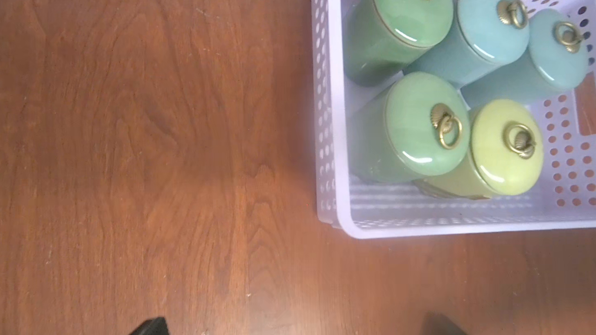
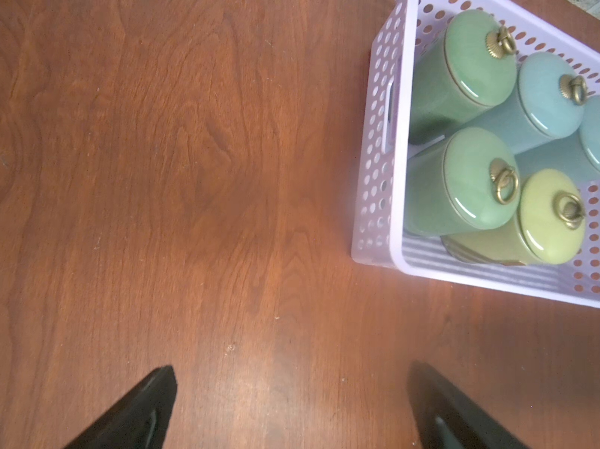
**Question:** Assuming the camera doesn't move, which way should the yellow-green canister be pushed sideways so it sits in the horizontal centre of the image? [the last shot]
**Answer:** Left.

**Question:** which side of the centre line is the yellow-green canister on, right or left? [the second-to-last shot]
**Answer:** Right.

